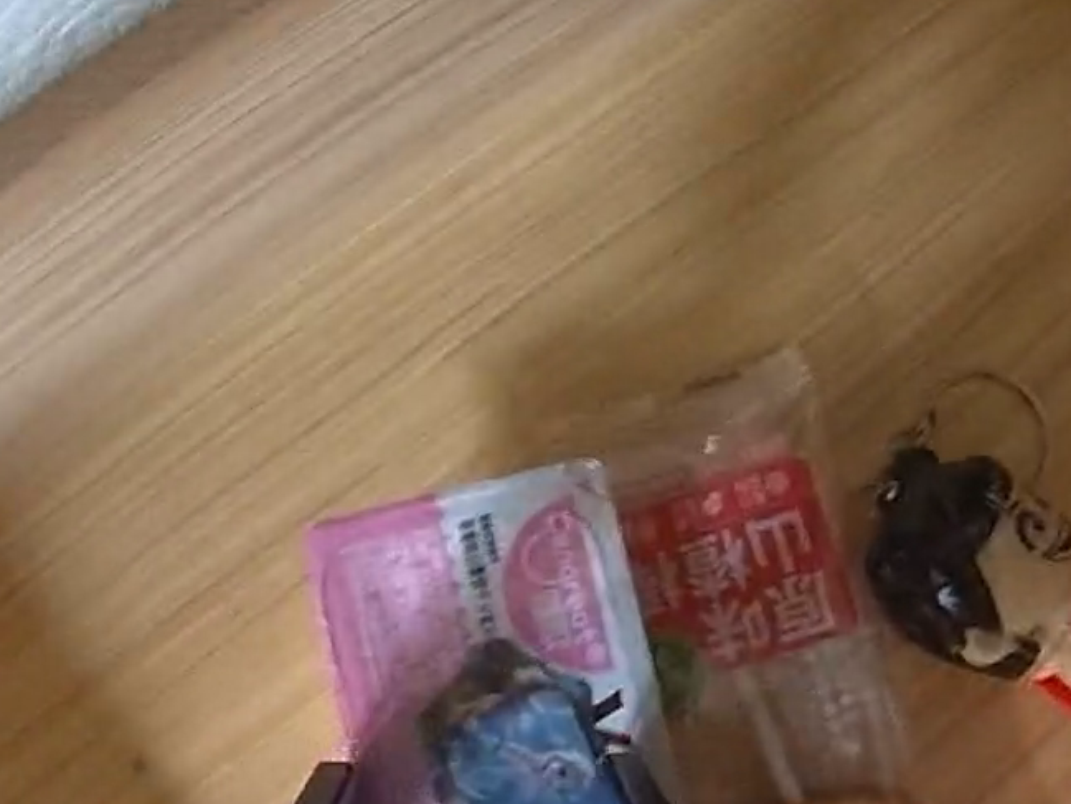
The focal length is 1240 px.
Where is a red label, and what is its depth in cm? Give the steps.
Location: (733, 562)
Endpoints: (709, 483), (765, 657)
Apparent size = √((765 − 709)² + (657 − 483)²) = 183 px
Real size ≈ 2.8 cm
Distance from the camera = focal length × real size / apparent size = 1240 × 2.8 / 183 = 19.0 cm
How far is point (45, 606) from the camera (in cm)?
19.5
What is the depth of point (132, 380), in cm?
19.7
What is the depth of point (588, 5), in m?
0.190
